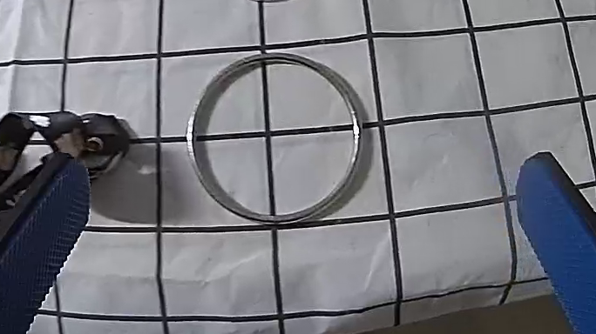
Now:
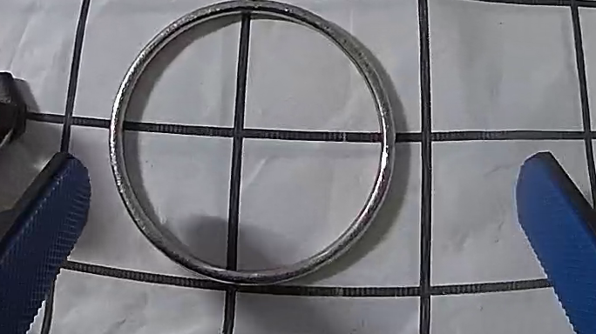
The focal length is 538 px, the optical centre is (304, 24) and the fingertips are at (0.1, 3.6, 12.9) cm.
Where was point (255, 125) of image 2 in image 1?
[277, 128]
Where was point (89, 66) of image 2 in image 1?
[167, 105]
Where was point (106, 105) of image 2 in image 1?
[183, 128]
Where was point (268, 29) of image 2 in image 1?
[278, 69]
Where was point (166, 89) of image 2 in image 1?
[220, 113]
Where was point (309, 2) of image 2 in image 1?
[301, 50]
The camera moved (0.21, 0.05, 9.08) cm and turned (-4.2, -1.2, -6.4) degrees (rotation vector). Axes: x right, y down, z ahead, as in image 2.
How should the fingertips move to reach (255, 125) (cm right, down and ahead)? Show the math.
Same point in image 1: (277, 128)
Lens distortion: small
With the camera's turn undone = (277, 128) rotated by (4.2, 1.2, 6.4) degrees = (279, 85)
Parallax in y = 85 − 125 = -40 px
Pixels from centre = 85 − 24 = 61 px
Depth = (focal length × move down − pixels from centre × move ahead) / parallax = (538 × 0.05 − 61 × 9.08) / (-40) = (26.9 − 553.88) / (-40) = -526.98 / (-40) = 13.2 cm
Right of the camera = (x − centre x) × depth / focal length = (255 − 304) × 13.2 / 538 = -1.2 cm
Down from the camera = (y − centre y) × depth / focal length = (125 − 24) × 13.2 / 538 = 2.5 cm
From the fingertips = (right, down, depth) − fingertips = (-1.2, 2.5, 13.2) − (0.1, 3.6, 12.9) = (-1.3, -1.1, 0.3) cm
If I closed now, would that point be between the fingertips? maybe
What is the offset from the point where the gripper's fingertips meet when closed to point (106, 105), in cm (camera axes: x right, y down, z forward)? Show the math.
Same point in image 1: (183, 128)
Lens distortion: significant, but it mostly cancels in the depth
With the camera's turn undone = (183, 128) rotated by (4.2, 1.2, 6.4) degrees = (187, 74)
Parallax in x = 187 − 106 = 81 px
Pixels from centre = 187 − 304 = -117 px
Depth = (focal length × move right − pixels from centre × move ahead) / parallax = (538 × 0.21 − (-117) × 9.08) / 81 = (112.98 − (-1062.36)) / 81 = 1175.34 / 81 = 14.5 cm
Right of the camera ≈ -5.6 cm
Down from the camera ≈ 2.3 cm
From the fingertips = (right, down, depth) − fingertips = (-5.6, 2.3, 14.5) − (0.1, 3.6, 12.9) = (-5.7, -1.3, 1.6) cm
If I closed now, would that point be between the fingertips? no
